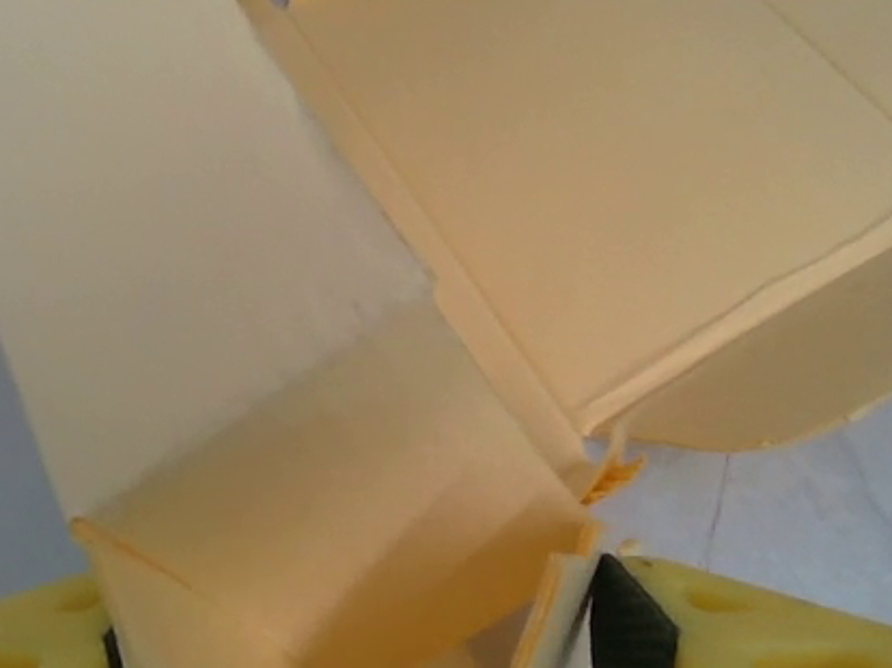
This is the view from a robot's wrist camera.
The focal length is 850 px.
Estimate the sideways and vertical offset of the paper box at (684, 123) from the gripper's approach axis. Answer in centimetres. Right by 6.6 cm; up by 2.2 cm
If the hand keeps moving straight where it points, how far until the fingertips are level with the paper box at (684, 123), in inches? 4.6 in
